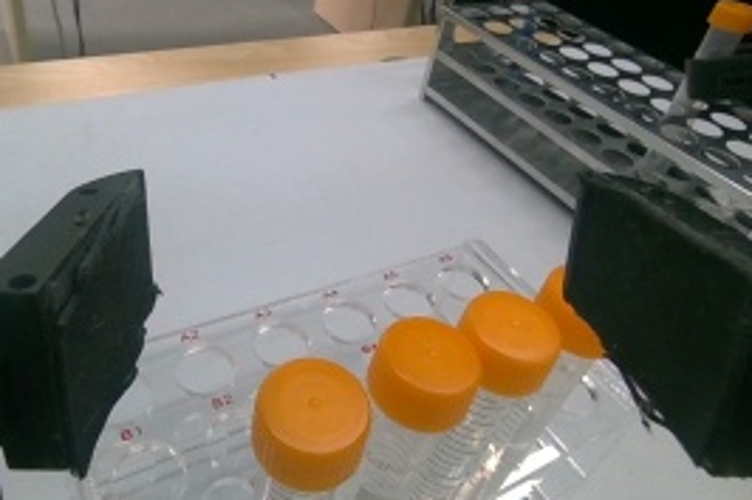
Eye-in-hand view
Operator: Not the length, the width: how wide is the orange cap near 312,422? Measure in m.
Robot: 0.020 m
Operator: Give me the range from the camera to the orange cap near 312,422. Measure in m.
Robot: 0.105 m
